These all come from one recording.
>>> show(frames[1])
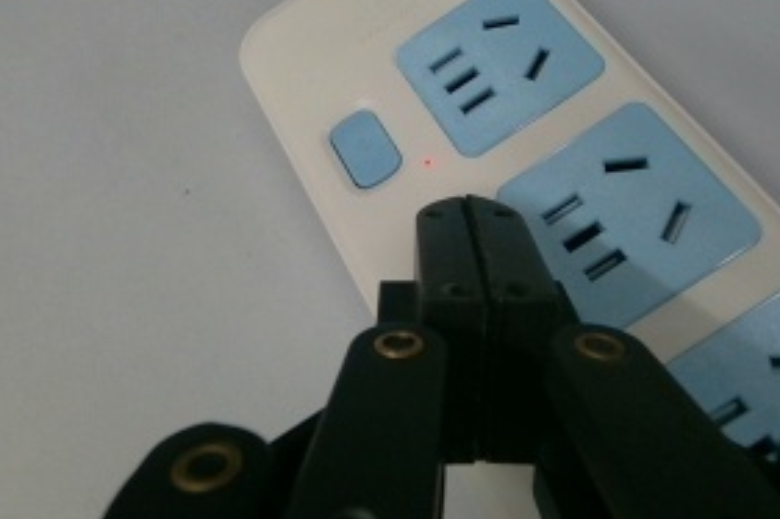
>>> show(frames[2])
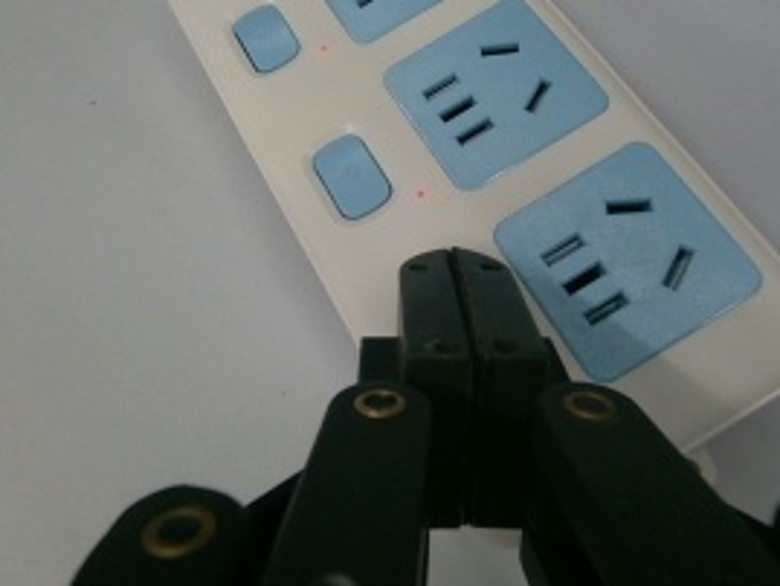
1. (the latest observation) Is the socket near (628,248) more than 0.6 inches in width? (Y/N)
Y
